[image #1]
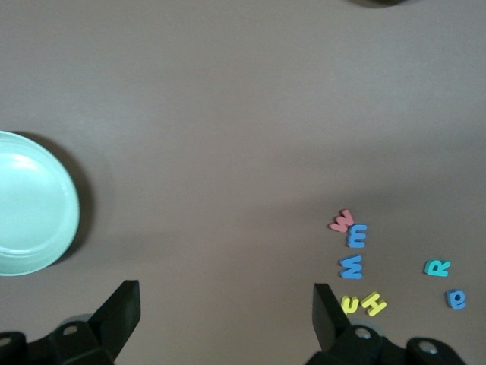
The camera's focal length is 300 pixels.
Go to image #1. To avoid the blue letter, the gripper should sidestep left.
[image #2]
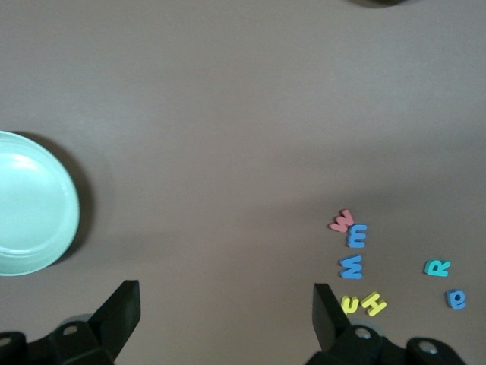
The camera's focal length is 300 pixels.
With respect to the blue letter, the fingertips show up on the left side of the frame.
